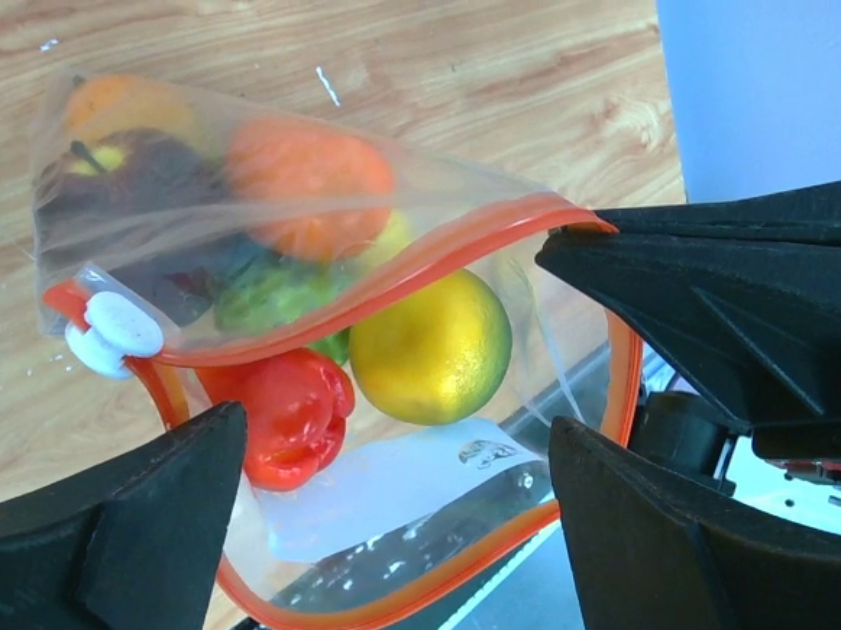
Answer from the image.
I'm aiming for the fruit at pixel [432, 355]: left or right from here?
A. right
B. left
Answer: A
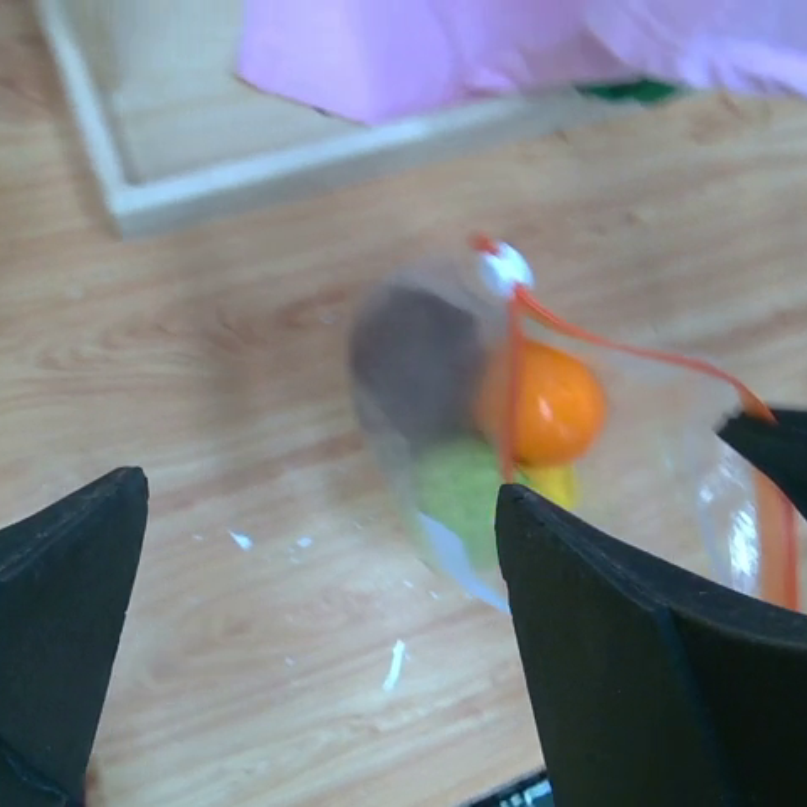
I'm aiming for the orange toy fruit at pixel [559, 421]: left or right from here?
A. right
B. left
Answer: A
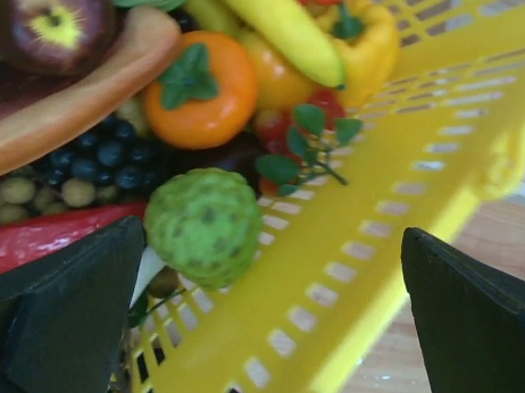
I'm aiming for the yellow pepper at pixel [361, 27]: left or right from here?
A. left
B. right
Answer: B
